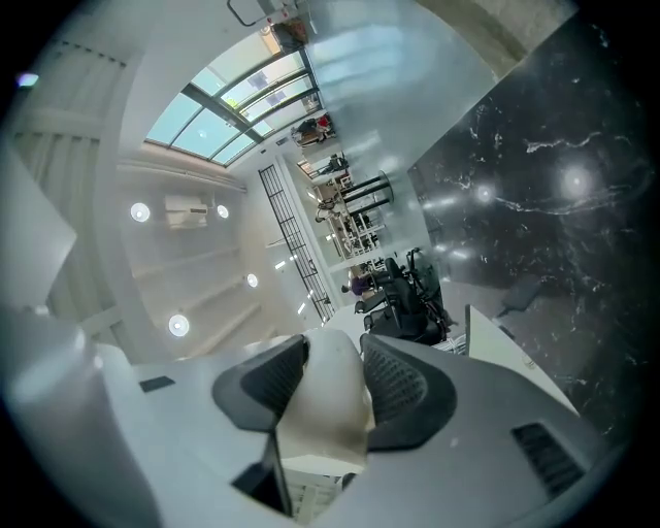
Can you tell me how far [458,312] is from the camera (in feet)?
1.00

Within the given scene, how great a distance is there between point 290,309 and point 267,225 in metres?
4.20

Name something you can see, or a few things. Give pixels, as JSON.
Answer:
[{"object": "dish", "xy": [324, 413]}]

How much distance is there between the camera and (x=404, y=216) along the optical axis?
2110mm

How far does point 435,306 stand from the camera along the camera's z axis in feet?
5.98

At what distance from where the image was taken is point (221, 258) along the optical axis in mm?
5651

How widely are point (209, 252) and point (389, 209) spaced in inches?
244.31

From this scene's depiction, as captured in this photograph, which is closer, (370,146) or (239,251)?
(370,146)

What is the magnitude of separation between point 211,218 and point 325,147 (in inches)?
213.77

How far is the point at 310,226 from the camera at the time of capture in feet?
20.34

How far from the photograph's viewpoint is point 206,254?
4.88 metres

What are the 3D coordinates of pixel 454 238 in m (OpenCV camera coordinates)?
(0.233, -0.041, 0.250)

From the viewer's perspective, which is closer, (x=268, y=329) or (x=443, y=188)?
(x=443, y=188)

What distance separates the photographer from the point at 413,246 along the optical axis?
7.299 feet

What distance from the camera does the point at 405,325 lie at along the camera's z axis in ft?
4.75

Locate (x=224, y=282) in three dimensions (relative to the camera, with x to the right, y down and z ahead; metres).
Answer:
(-4.361, 0.893, 5.550)

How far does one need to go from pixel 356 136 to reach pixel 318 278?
5625 mm

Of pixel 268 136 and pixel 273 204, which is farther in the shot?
pixel 273 204
